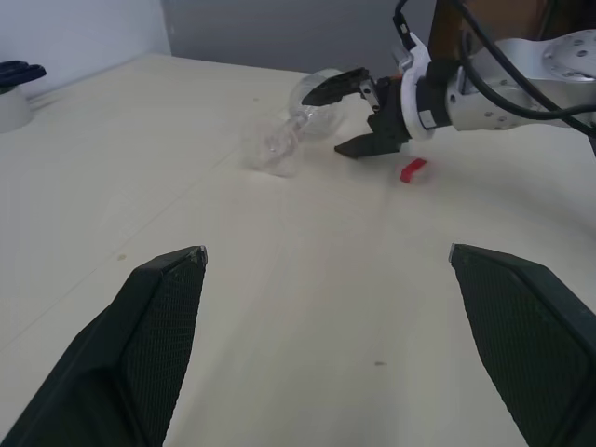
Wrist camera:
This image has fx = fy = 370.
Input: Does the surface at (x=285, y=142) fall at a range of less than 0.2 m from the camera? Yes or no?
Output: no
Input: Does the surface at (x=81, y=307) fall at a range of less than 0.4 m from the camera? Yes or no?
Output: yes
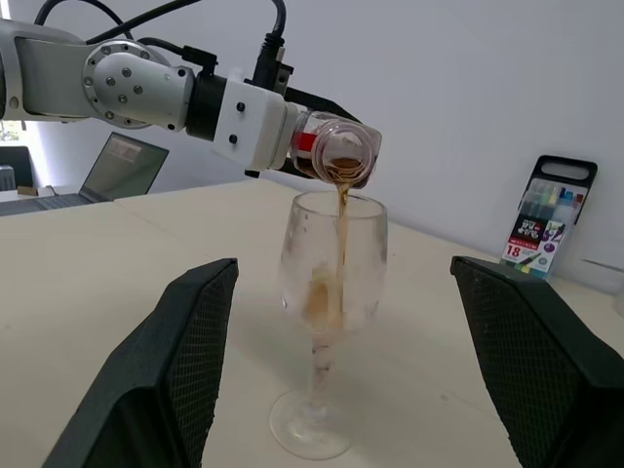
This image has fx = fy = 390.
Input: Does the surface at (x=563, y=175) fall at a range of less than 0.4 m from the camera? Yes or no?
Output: no
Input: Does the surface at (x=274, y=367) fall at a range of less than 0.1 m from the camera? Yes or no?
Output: no
